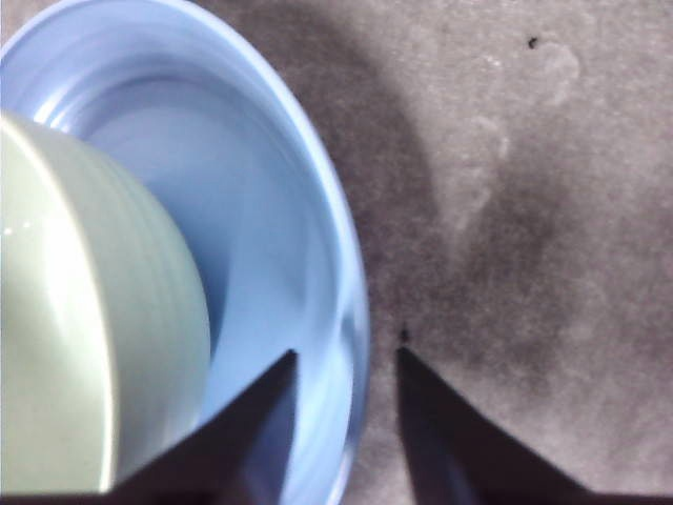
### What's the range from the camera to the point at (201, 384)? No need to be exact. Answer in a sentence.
The point at (201, 384) has a depth from the camera of 13 cm.

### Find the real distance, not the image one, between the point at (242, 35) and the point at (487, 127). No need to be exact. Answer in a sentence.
The vector from the point at (242, 35) to the point at (487, 127) has a length of 8 cm.

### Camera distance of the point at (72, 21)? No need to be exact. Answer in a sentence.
In this image, the depth of the point at (72, 21) is roughly 15 cm.

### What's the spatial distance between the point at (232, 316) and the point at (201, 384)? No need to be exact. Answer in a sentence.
The actual distance between the point at (232, 316) and the point at (201, 384) is close to 3 cm.

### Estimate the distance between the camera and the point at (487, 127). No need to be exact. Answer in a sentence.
The distance from the camera to the point at (487, 127) is 12 cm.

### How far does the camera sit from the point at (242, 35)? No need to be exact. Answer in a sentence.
Looking through the camera, the point at (242, 35) is about 15 cm away.

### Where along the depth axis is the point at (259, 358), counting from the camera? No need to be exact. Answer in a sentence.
As far as I can tell, the point at (259, 358) is 15 cm from the camera.

